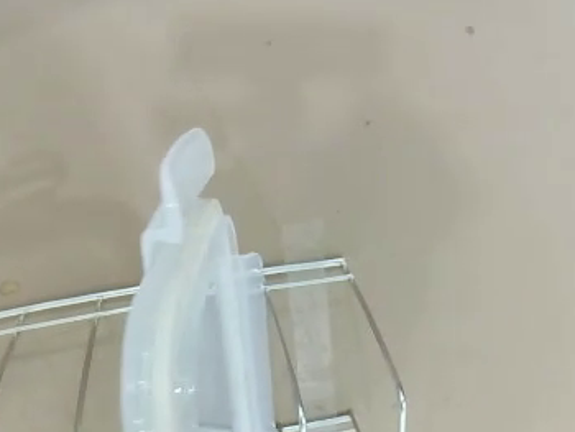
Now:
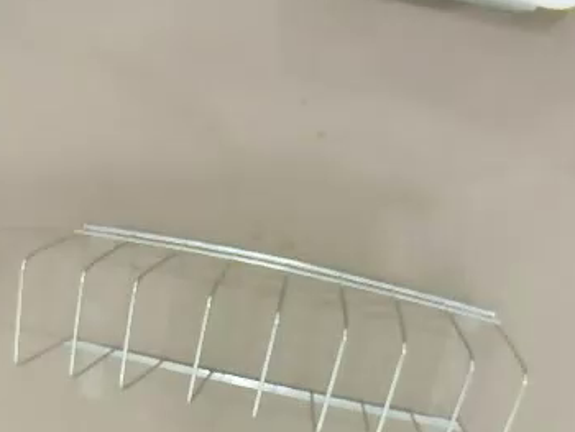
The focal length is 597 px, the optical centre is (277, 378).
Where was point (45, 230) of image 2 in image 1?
out of view
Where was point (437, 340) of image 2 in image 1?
[278, 329]
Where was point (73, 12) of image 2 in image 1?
out of view
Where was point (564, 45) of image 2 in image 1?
out of view
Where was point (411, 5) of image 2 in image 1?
out of view
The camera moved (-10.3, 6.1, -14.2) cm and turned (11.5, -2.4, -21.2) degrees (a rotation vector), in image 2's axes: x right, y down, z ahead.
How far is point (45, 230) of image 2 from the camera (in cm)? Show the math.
In image 1: out of view, so can't triangulate
Estimated depth ~ 41.2 cm
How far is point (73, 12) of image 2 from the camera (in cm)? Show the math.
In image 1: out of view, so can't triangulate
Estimated depth ~ 36.0 cm
